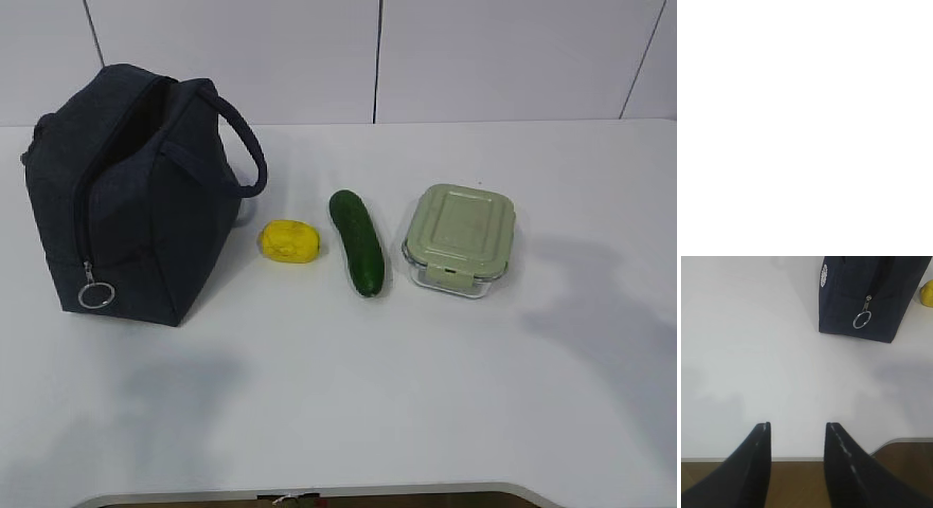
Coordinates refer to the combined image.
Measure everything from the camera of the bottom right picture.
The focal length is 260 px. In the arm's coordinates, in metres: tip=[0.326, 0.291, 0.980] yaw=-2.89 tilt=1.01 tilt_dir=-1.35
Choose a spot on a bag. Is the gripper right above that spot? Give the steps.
Bag: at (869, 293)
Spot straight below the gripper: (788, 504)
Error right in the image ≈ 0.076 m
Error up in the image ≈ 0.182 m
Image right, in the arm's axes = (cos(yaw), sin(yaw)) = (cos(-2.89), sin(-2.89)) = (-0.969, -0.249)
Image up, in the arm's axes = (-sin(yaw), cos(yaw)) = (0.249, -0.969)
Move = error right * image right + error up * image up = 0.076 * (-0.969, -0.249) + 0.182 * (0.249, -0.969) = (-0.028, -0.195) m
Target = tip + move = (0.326, 0.291) + (-0.028, -0.195) = (0.298, 0.096) m
Distance to move = sqrt((-0.028)^2 + (-0.195)^2) = 0.197 m
Lined up (within 0.02 m)? 0.197 >= 0.02, so no
